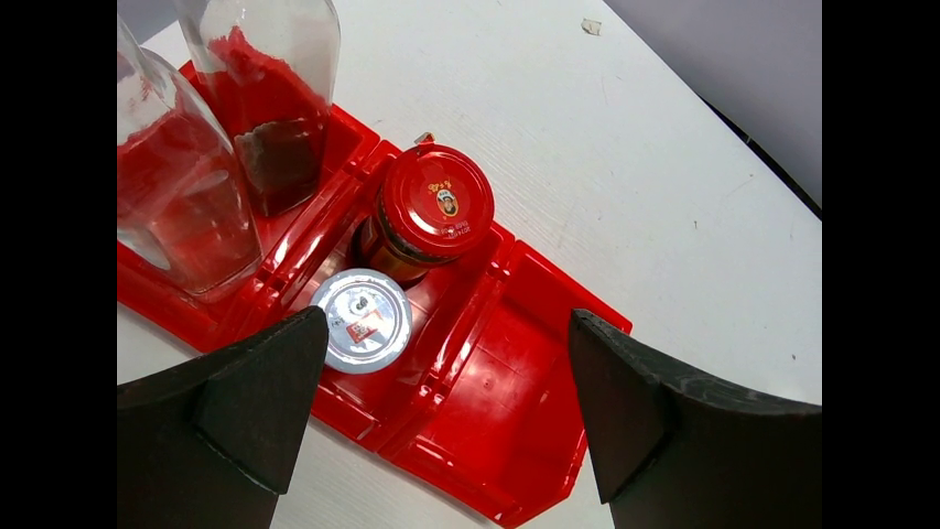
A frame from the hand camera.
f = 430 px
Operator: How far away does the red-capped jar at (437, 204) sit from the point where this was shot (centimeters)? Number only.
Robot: 23.8
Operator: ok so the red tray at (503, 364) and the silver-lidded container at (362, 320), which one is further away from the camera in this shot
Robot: red tray
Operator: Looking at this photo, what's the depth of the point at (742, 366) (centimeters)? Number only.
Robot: 48.6
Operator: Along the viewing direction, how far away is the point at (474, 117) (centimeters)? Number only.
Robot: 42.7
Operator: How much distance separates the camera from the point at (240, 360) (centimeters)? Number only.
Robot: 9.4
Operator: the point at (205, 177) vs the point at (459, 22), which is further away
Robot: point at (459, 22)
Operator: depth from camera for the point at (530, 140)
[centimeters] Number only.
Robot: 44.5
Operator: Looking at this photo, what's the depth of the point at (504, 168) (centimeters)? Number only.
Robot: 42.7
